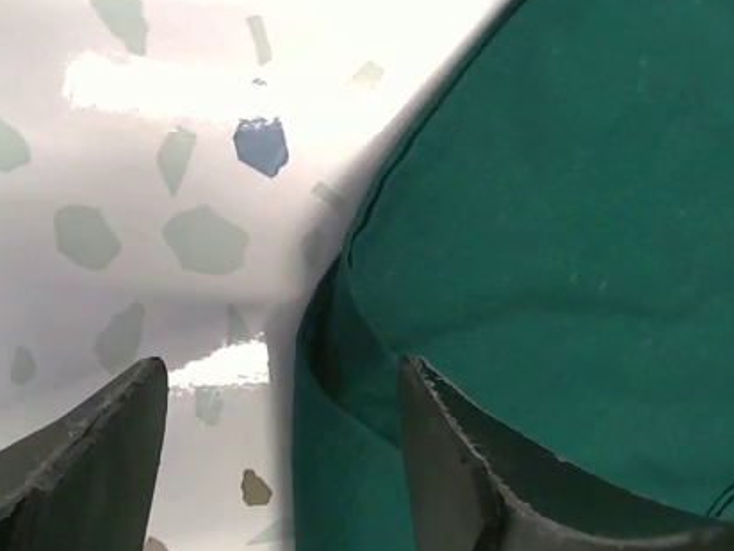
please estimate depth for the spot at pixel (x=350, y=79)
approx. 16.1 cm

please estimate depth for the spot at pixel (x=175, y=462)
approx. 16.6 cm

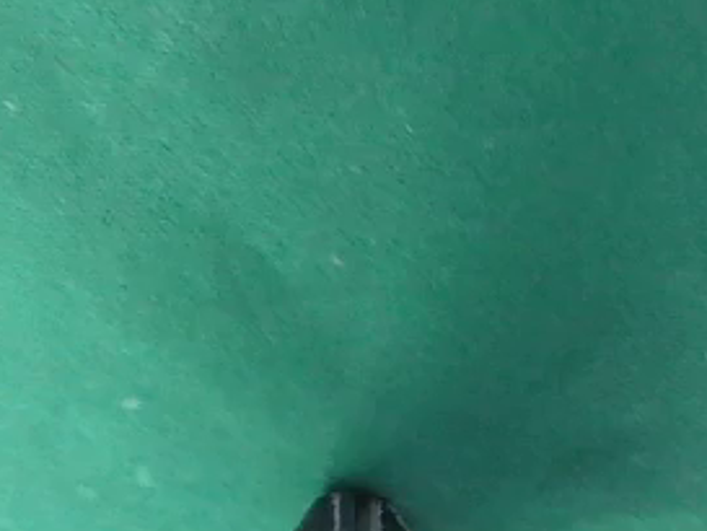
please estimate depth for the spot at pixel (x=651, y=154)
approx. 10.0 cm

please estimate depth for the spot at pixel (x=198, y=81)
approx. 10.4 cm

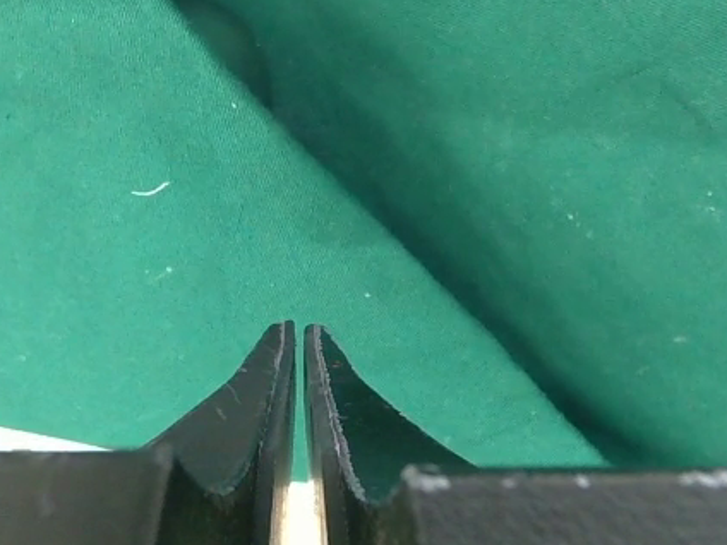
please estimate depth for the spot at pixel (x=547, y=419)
approx. 20.3 cm

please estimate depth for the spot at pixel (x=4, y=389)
approx. 23.4 cm

